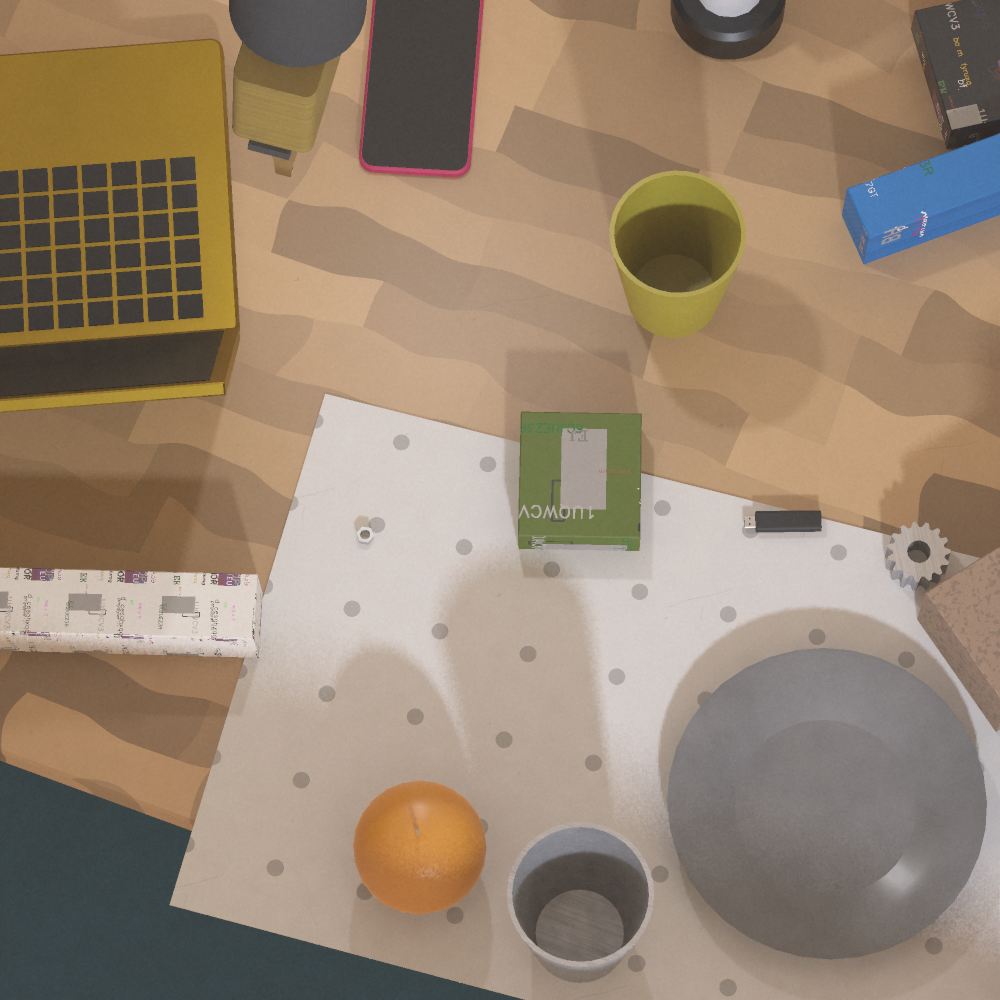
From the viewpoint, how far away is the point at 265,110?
1818mm

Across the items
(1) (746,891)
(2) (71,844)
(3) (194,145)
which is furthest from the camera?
(2) (71,844)

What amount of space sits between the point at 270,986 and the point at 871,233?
850mm

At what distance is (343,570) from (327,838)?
170 mm

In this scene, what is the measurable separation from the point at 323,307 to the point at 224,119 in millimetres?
142

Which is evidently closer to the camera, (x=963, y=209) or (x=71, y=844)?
(x=963, y=209)

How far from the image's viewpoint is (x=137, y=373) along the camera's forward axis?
2163 mm

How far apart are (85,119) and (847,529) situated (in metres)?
0.558

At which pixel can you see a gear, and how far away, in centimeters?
(912,568), 223.3 centimeters

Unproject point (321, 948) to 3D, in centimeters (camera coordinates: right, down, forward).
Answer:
(-13.8, 34.6, 279.9)

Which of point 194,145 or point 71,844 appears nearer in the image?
point 194,145

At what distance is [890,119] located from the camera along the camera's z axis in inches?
92.54

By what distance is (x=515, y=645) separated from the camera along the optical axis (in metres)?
2.242

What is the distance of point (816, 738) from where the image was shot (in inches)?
87.25

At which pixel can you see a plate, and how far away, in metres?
(827, 803), 2.203 metres

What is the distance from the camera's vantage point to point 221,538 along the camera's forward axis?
226.8cm

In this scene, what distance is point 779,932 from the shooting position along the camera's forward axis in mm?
2167

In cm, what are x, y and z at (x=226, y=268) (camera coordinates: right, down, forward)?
(-17.4, -14.7, 231.3)

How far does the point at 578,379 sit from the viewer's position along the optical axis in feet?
7.538
